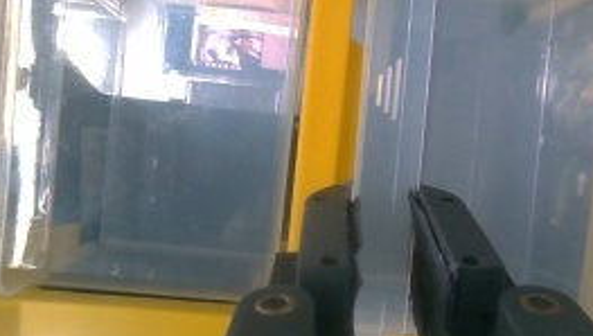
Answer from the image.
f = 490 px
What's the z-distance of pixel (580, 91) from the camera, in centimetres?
About 12.7 centimetres.
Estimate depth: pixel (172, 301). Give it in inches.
About 5.5 inches.
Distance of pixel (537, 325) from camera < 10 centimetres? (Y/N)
Y.
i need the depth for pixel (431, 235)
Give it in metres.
About 0.086 metres.
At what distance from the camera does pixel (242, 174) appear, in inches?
About 6.3 inches.
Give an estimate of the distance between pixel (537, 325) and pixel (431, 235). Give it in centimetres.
About 2.6 centimetres.
